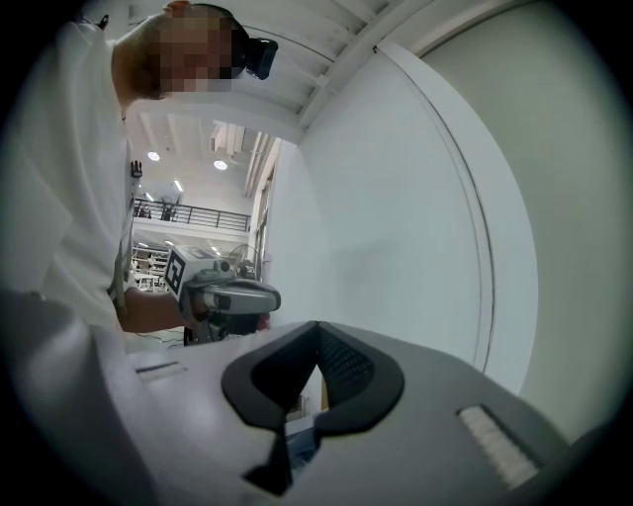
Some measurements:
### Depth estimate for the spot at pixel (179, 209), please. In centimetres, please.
approximately 444.8 centimetres

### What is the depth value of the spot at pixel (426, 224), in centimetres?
approximately 36.3 centimetres

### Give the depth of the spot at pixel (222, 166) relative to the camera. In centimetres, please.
approximately 456.0 centimetres

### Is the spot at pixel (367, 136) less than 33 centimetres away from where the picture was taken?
no

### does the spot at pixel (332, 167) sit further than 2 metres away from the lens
no

